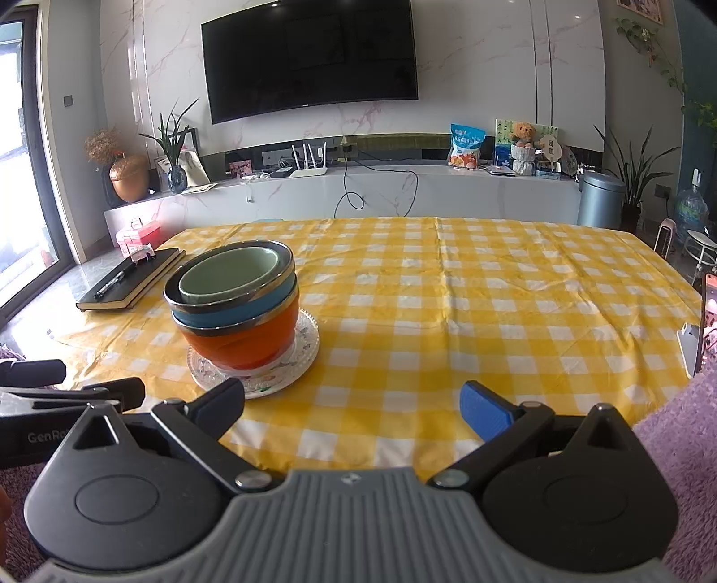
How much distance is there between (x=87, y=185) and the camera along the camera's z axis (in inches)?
69.86

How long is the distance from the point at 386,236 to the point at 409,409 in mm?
385

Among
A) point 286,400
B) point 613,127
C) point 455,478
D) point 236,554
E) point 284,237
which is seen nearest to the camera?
point 236,554

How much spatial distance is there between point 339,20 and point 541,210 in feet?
4.67

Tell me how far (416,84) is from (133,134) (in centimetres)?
192.8

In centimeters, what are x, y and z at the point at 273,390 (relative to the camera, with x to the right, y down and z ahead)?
(-7.1, 7.8, 28.6)

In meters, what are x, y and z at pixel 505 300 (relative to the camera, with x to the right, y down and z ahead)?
(0.195, -0.002, 0.398)

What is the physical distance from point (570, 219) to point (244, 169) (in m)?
1.90

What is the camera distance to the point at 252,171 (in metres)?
1.87

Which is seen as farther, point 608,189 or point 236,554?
point 608,189

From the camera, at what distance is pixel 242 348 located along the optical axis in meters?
0.27

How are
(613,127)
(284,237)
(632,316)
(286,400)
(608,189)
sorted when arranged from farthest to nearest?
(613,127)
(608,189)
(284,237)
(632,316)
(286,400)

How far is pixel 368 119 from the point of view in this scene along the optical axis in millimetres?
1622

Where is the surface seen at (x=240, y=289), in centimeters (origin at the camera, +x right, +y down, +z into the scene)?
(-8.6, -1.0, 24.7)

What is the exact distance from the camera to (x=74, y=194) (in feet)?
5.56

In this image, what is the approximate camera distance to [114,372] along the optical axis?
32.7 cm

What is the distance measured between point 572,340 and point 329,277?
13.17 inches

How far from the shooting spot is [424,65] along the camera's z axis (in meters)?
1.40

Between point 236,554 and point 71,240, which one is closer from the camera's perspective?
point 236,554

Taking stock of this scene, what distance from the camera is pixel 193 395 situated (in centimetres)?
29.5

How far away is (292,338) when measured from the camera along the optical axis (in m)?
0.31

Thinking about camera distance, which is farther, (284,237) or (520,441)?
(284,237)

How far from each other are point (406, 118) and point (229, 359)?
5.617ft
